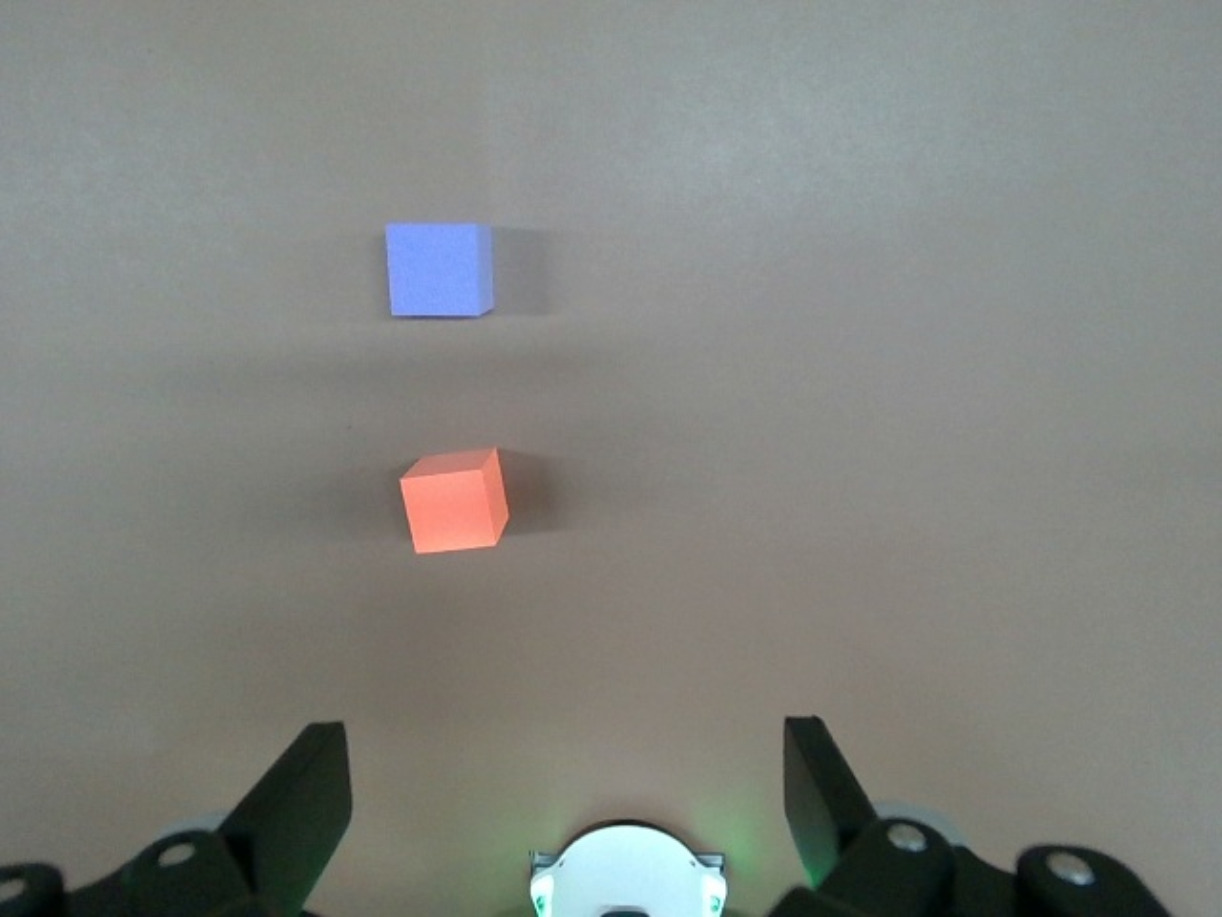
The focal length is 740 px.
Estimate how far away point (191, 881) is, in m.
0.097
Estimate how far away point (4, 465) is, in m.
0.619
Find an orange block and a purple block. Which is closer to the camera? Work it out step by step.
Orange block: pixel (455, 503), depth: about 55.8 cm
Purple block: pixel (440, 270), depth: about 50.4 cm
Depths: 50.4 < 55.8
Closer: purple block
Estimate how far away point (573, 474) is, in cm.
61.0
